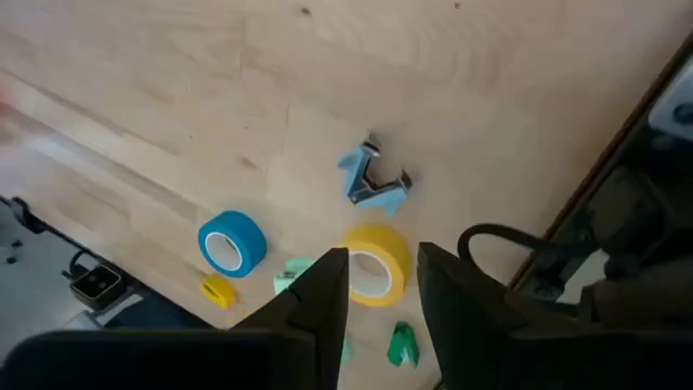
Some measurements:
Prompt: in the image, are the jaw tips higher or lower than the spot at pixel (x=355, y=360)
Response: higher

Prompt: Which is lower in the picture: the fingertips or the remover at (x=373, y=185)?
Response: the fingertips

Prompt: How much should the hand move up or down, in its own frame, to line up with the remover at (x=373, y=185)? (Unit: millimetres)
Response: down: 21 mm

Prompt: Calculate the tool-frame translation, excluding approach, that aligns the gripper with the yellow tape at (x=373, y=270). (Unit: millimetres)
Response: right: 11 mm and down: 103 mm

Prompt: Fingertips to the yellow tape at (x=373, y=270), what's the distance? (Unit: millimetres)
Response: 186 mm

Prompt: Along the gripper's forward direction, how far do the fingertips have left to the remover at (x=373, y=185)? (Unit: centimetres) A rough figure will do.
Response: 13 cm

